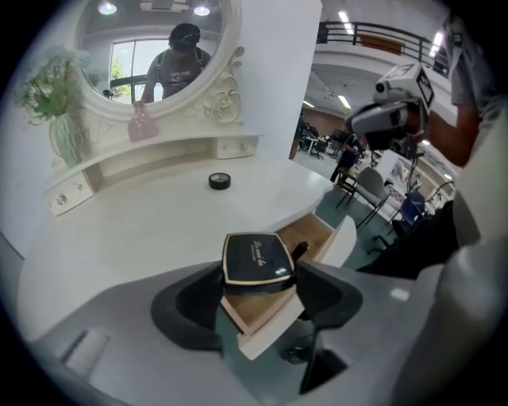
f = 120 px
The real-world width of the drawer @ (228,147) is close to 3 inches.
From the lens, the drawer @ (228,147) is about 15 inches away.
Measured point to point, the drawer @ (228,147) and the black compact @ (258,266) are 15 inches apart.
